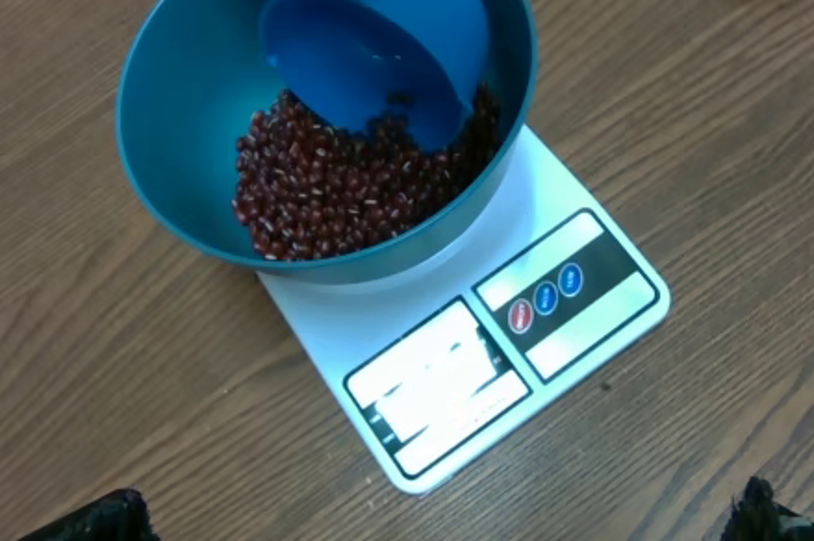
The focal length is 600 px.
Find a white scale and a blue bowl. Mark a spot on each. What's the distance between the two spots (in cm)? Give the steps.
White scale: at (449, 345), depth: about 27.5 cm
Blue bowl: at (197, 76), depth: about 27.0 cm
Offset across the image: about 16.6 cm
Depth offset = 27.5 - 27.0 = 0.5 cm
Straight-line distance = sqrt(offset across the image^2 + depth offset^2) = sqrt(16.6^2 + 0.5^2) = 16.6 cm
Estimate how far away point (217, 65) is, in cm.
27.7
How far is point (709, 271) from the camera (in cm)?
28.7
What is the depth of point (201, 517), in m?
0.283
